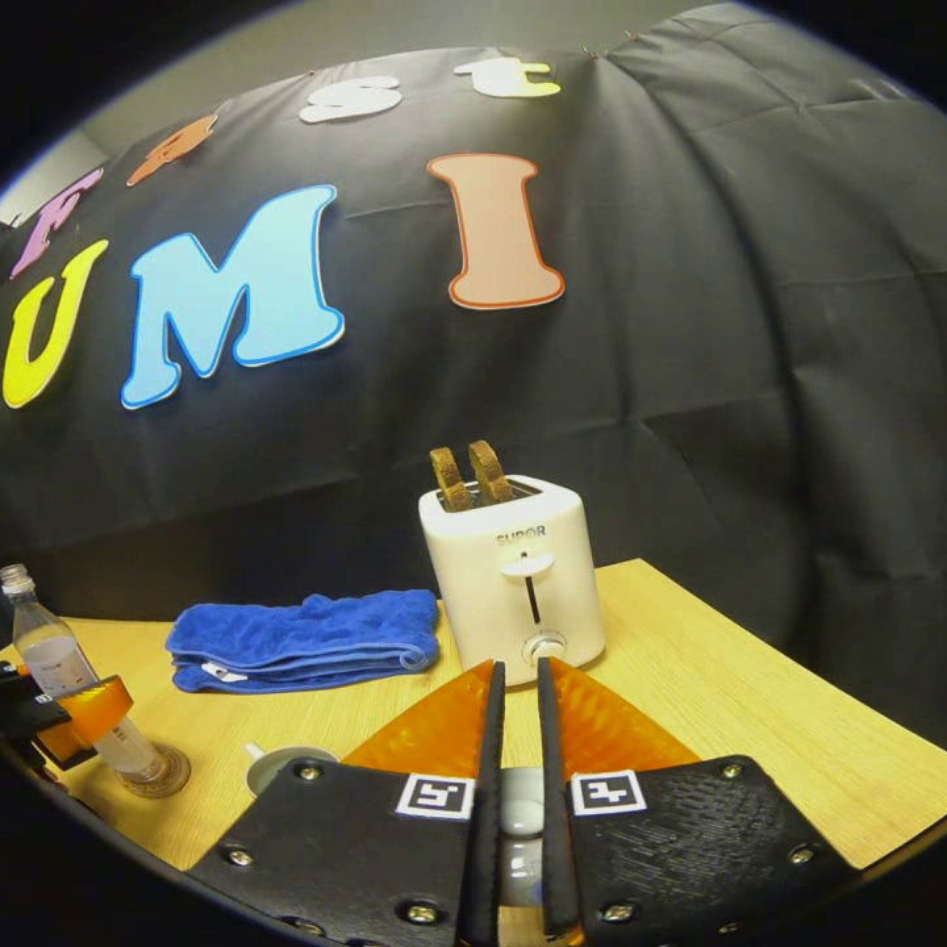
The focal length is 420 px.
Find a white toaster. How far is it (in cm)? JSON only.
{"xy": [505, 547], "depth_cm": 28.2}
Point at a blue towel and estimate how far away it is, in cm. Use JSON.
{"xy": [330, 642], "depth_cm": 35.3}
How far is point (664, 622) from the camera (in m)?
0.361
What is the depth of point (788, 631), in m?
0.447
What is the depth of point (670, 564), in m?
0.543
